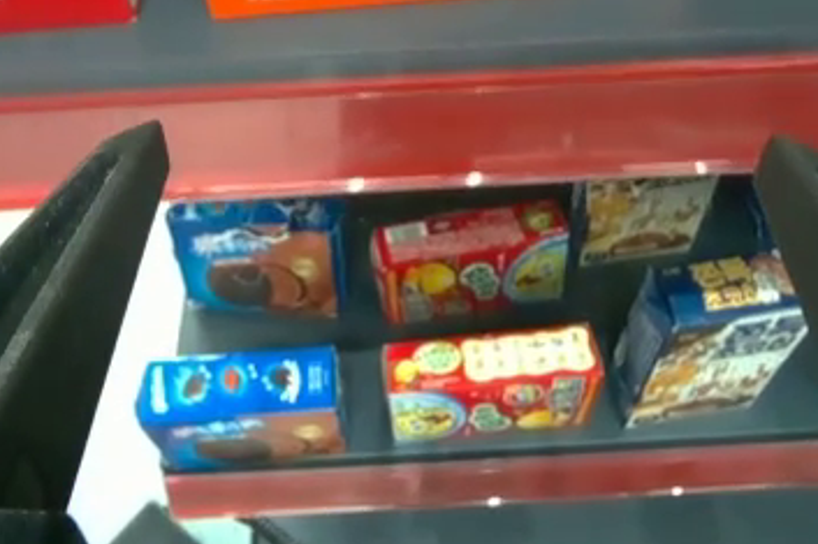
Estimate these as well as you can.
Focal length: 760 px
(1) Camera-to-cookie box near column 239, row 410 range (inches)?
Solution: 21.8 in
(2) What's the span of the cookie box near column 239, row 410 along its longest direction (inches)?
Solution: 5.6 in
